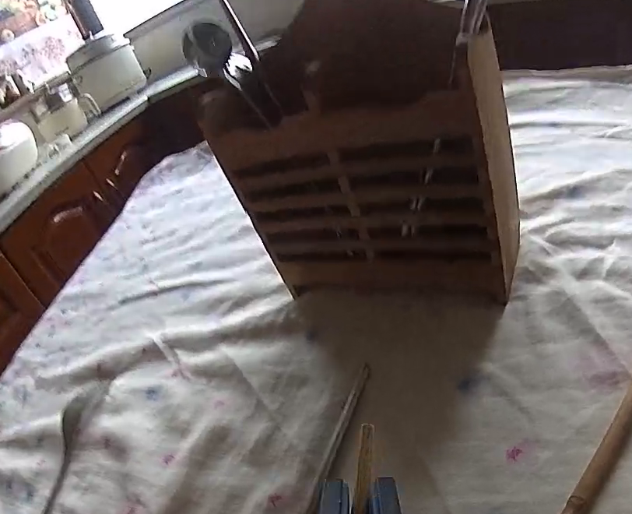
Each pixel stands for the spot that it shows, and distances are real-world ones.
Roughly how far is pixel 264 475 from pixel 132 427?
0.107 metres

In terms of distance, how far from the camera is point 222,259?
389 mm

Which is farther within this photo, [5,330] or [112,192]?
[112,192]

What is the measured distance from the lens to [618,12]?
895mm

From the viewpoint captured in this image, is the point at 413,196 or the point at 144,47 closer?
the point at 413,196

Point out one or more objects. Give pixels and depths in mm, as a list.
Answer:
- metal spoon (55, 481): 253 mm
- holder (382, 201): 238 mm
- metal chopstick (343, 427): 212 mm
- metal utensil (208, 44): 259 mm

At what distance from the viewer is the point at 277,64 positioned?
0.276m

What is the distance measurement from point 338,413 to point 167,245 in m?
0.299

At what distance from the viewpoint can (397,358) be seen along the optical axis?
0.236 m

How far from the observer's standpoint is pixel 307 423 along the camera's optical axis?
0.730 ft

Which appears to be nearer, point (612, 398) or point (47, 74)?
point (612, 398)

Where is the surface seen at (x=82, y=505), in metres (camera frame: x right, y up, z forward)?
(-0.142, -0.135, 0.229)

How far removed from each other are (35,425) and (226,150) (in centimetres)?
25.1

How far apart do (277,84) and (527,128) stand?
0.810 feet

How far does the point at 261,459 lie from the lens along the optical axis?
21.4 centimetres

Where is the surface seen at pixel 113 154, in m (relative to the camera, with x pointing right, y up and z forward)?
(-0.595, 0.327, 1.318)

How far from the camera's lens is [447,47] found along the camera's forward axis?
22.6 cm

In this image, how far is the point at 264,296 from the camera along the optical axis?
32.2cm
